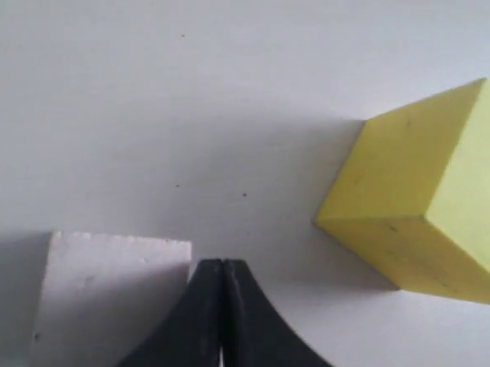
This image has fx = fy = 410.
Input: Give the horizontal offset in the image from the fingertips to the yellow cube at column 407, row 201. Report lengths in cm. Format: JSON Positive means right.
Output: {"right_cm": 6.0}
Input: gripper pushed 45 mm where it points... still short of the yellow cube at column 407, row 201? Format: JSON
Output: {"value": false}
